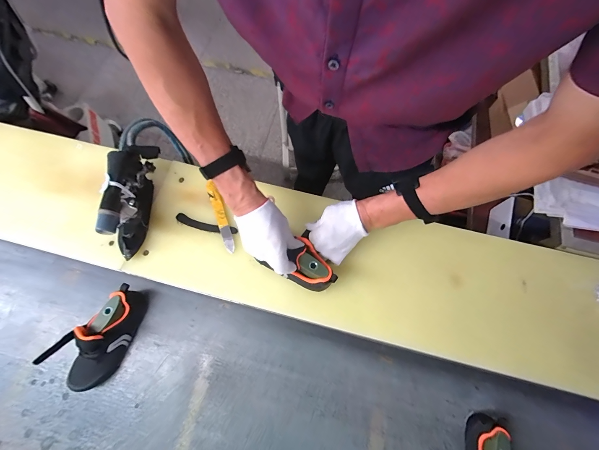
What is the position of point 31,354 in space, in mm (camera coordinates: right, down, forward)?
(-554, 268, 542)

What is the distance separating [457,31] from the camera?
0.202 m

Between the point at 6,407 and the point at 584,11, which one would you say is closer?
the point at 584,11

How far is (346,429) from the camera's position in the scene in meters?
0.502

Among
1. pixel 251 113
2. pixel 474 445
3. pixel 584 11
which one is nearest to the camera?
pixel 584 11

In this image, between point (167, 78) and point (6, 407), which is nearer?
point (167, 78)

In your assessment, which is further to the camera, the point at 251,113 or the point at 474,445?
the point at 251,113

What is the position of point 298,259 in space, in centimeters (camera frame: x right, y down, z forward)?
(-0.3, 6.2, 47.0)

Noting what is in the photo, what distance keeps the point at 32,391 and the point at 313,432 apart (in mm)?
565

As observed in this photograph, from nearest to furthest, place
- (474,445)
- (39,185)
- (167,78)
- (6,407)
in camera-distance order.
(167,78) → (474,445) → (6,407) → (39,185)

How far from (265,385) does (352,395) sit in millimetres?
175

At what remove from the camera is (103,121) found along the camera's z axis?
153.5 cm

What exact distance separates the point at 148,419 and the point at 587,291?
35.59 inches

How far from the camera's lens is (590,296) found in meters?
0.522

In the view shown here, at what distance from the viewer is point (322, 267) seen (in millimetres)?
475

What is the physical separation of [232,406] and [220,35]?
1.974 metres

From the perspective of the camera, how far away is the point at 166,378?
1.728ft

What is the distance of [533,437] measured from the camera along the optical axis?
48.9cm

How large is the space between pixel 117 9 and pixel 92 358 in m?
0.571

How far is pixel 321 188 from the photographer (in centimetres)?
105.8

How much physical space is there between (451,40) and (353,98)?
12.2 cm

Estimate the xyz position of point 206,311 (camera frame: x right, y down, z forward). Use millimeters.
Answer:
(-202, 187, 567)

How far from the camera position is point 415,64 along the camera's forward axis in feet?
0.798
